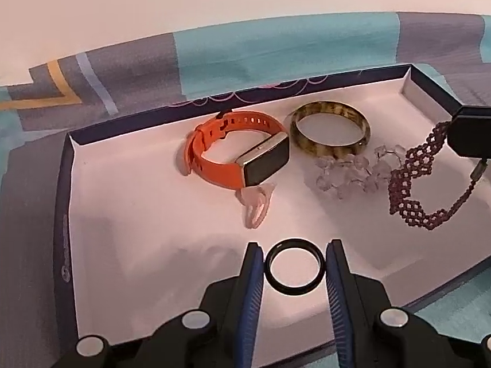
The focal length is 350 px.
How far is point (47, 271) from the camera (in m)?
0.17
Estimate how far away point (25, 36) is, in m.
0.24
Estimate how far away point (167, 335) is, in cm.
7.1
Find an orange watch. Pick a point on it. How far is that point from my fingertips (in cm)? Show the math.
Where the fingertips would meet: pixel (291, 254), depth ≈ 13.1 cm
Orange watch: pixel (265, 158), depth ≈ 22.0 cm
Ahead = object depth - fingertip depth = 22.0 - 13.1 = 8.9 cm
Right of the fingertips ≈ -1.7 cm
Down from the fingertips ≈ -3.7 cm
Straight-line distance = √(ahead² + right² + down²) = √(8.9² + (-1.7)² + (-3.7)²) = 9.8 cm
